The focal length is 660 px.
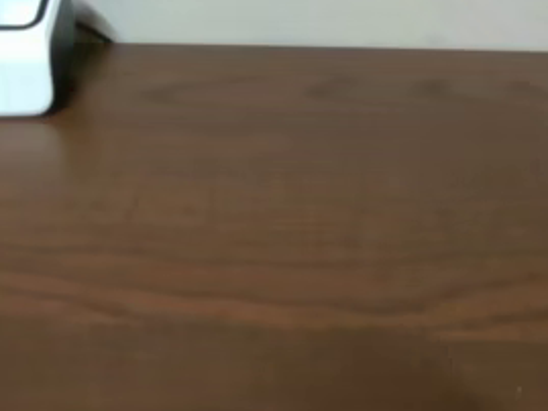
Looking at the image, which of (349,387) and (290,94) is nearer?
(349,387)

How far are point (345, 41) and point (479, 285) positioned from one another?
31.5 centimetres

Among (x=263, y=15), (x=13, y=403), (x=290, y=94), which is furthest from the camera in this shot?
(x=263, y=15)

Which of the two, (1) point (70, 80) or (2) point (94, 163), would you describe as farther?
(1) point (70, 80)

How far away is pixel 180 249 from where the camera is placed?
372mm

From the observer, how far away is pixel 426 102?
511 mm

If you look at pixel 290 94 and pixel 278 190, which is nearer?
pixel 278 190

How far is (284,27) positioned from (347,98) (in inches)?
4.64

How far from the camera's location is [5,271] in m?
0.357

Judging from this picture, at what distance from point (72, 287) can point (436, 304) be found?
0.186 metres

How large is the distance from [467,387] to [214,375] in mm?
111

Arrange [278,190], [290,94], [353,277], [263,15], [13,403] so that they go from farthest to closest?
[263,15] → [290,94] → [278,190] → [353,277] → [13,403]

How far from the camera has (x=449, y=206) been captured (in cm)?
40.2

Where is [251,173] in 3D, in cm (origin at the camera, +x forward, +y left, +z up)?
(43.0, 1.5, 2.1)

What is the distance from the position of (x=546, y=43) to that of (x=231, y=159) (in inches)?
12.84

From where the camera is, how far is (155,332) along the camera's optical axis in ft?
1.058

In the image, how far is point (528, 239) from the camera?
1.237ft

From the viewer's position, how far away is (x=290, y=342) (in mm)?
317

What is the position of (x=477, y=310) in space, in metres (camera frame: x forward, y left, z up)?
(0.334, -0.101, -0.051)

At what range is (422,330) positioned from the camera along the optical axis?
323mm

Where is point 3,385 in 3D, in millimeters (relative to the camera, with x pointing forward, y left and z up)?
(298, 120, -79)

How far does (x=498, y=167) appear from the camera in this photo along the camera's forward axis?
43.5 centimetres

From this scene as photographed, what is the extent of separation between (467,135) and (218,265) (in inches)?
8.50
